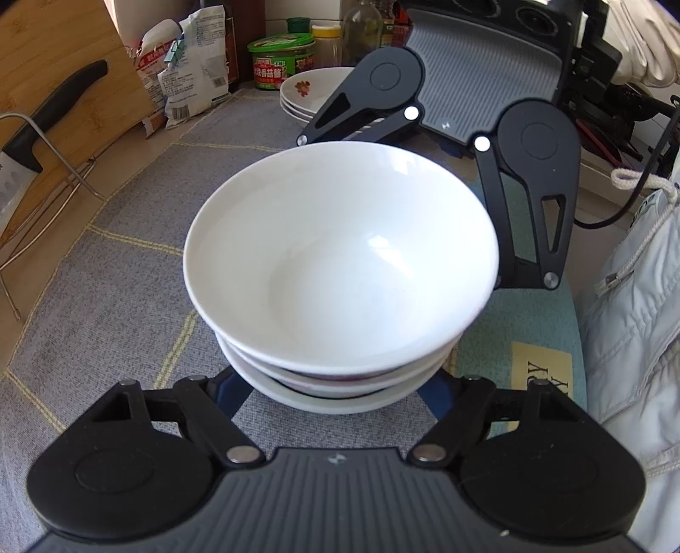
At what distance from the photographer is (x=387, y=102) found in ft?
0.464

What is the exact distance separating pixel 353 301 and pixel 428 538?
10.4cm

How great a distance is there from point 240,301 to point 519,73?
0.159 meters

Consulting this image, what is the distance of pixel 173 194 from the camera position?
0.840 feet

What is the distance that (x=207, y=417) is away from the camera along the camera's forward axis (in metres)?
0.073

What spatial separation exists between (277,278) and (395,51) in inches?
5.32

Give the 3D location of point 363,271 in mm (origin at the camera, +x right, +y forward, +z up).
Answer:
(12, 142, 7)

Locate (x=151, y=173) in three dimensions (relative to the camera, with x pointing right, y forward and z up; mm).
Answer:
(-194, 277, 117)

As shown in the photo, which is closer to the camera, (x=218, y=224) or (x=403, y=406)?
(x=218, y=224)

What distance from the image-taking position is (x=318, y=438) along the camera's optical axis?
0.146m

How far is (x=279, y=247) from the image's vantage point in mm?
140

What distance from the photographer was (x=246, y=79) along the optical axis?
1.426 feet

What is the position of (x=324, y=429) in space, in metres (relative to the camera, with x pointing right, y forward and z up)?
(-0.006, 0.148, -0.072)

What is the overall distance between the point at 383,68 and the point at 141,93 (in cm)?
27.8

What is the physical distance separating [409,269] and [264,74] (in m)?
0.424

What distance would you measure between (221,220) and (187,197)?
16.7cm

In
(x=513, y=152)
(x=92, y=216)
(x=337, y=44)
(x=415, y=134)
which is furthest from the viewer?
(x=337, y=44)

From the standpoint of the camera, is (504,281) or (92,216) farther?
(92,216)

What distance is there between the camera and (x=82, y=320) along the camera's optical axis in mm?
172

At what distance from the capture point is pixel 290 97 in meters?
0.305

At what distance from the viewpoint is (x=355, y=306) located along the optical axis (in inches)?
5.23

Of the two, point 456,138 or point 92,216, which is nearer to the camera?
point 456,138

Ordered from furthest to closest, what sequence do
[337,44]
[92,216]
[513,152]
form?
1. [337,44]
2. [92,216]
3. [513,152]
